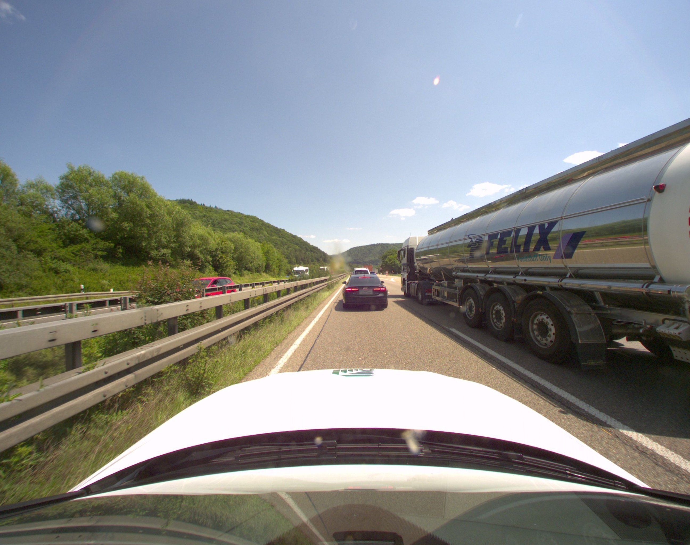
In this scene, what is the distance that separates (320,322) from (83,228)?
105 ft

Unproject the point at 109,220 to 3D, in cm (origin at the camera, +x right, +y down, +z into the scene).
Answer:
(-2543, -525, 2732)

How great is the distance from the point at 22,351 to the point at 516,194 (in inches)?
315

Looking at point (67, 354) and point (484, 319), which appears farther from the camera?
point (484, 319)

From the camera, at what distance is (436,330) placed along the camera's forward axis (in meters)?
6.63

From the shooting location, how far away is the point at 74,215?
25768 mm

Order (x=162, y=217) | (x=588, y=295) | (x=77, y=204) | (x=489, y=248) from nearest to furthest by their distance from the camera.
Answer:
(x=588, y=295) → (x=489, y=248) → (x=77, y=204) → (x=162, y=217)

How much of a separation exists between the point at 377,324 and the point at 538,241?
14.2ft

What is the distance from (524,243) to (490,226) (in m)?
1.44

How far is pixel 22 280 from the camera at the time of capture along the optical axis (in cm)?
864

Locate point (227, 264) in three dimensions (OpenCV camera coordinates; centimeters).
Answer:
(-2293, -127, 4851)

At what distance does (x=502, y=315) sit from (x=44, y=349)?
671 cm

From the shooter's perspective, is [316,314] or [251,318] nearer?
[251,318]

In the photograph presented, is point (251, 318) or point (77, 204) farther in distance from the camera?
point (77, 204)

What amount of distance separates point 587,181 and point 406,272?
1126cm

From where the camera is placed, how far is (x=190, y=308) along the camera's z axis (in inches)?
152

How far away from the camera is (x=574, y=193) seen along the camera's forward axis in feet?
13.3

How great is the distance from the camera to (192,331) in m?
3.95

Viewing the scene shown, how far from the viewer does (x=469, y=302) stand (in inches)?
276

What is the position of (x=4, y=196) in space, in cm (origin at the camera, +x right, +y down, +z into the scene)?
(-2723, -578, 2038)

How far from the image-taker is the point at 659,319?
327 centimetres

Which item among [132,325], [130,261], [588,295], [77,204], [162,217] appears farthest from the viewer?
[162,217]

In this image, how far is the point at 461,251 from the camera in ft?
25.2
